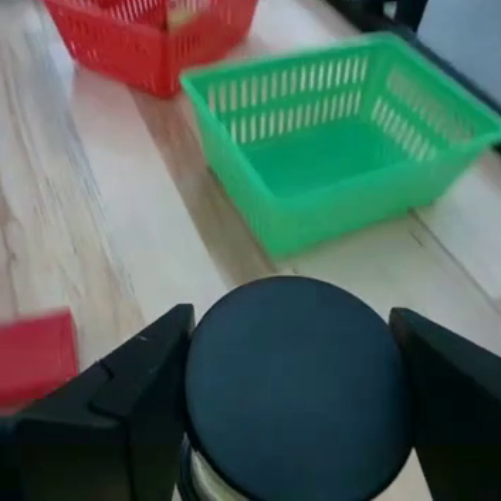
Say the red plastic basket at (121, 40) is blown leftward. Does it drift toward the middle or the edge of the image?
The edge.

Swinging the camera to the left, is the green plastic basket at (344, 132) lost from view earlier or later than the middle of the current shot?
Earlier.

